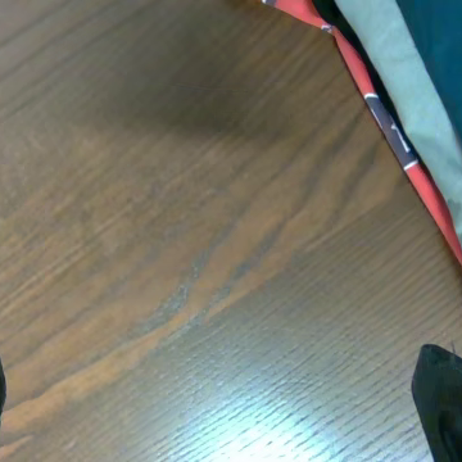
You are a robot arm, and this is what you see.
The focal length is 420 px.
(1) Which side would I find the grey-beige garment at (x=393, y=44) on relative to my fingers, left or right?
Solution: Right.
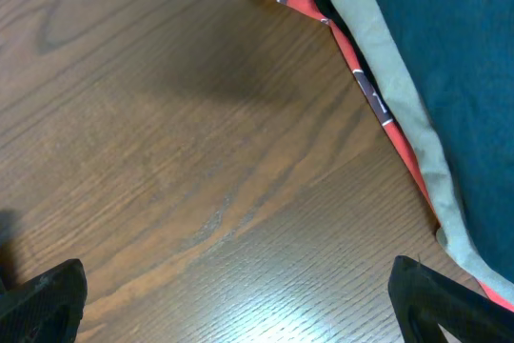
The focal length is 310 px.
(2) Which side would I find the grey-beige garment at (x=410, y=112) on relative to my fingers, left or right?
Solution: Right.
